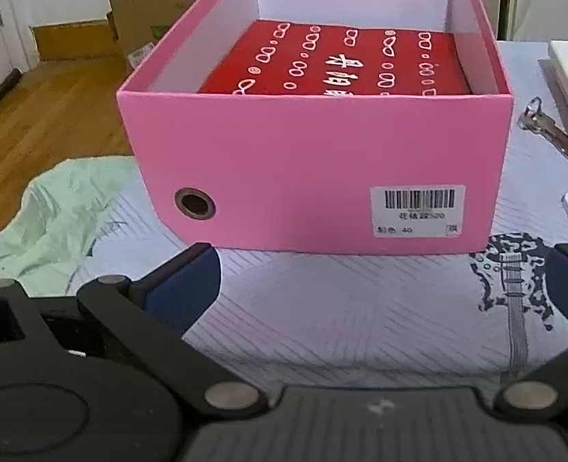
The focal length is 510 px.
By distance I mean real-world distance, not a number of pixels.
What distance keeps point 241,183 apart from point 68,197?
0.682 metres

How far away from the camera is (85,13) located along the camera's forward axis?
4.343 ft

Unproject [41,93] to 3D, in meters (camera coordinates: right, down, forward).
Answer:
(-0.705, -0.350, 1.301)

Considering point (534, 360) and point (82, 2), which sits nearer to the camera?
point (534, 360)

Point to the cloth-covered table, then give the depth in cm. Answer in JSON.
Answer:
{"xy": [372, 323], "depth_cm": 27.0}

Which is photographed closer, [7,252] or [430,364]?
[430,364]

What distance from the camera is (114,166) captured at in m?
0.915

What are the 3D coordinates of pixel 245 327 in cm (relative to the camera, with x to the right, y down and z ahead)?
(-2.2, 5.3, 28.0)

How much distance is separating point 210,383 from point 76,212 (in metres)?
0.850

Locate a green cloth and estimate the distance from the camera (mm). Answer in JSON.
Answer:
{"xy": [58, 200], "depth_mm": 854}

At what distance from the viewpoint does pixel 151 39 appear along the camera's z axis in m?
1.053

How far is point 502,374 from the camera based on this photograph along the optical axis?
0.771 feet

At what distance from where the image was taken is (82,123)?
114.7 centimetres

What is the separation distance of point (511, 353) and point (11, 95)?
149.3 cm

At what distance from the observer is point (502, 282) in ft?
0.892

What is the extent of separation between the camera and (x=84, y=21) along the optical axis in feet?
4.401

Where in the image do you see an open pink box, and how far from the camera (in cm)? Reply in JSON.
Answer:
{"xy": [318, 159], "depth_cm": 26.0}

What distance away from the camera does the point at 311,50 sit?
17.06 inches

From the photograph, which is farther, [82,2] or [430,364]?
[82,2]

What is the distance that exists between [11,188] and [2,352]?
1.086 metres
